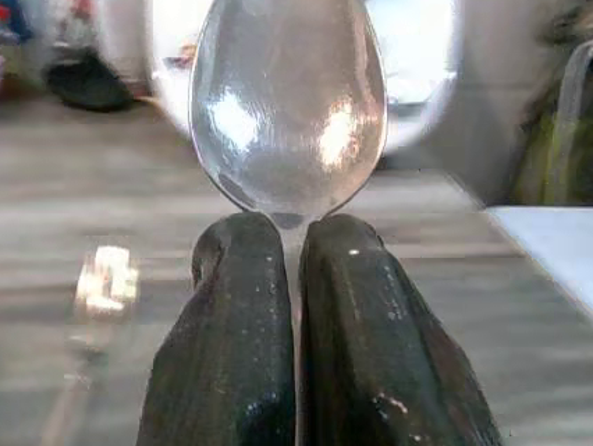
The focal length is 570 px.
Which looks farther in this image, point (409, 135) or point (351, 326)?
point (409, 135)

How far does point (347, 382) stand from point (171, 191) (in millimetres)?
383

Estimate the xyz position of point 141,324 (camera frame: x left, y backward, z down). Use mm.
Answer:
(76, -272, 50)

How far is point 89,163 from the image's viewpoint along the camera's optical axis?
476mm

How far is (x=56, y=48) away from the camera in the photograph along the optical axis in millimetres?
637

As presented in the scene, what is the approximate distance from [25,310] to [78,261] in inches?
2.14

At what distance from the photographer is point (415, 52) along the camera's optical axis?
502 mm

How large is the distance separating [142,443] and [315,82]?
8.5cm

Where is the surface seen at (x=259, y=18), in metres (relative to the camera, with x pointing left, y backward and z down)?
(0.008, -0.122, -0.044)

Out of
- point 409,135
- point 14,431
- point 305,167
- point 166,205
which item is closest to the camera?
point 305,167

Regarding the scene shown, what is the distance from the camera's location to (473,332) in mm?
293

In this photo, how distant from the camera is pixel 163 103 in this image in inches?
19.04

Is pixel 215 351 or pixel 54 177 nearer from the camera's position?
pixel 215 351

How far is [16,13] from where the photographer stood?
0.621 meters

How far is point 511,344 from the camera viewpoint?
0.286 meters

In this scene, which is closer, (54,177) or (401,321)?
(401,321)

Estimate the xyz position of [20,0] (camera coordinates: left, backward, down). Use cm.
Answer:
(31.9, -62.6, -25.6)

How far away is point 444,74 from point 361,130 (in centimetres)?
40.7

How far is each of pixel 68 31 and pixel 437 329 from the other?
0.669 m

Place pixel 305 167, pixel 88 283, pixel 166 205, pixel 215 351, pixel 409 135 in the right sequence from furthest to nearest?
pixel 409 135, pixel 166 205, pixel 88 283, pixel 305 167, pixel 215 351

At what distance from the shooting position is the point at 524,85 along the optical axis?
821mm

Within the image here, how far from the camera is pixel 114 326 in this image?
268mm
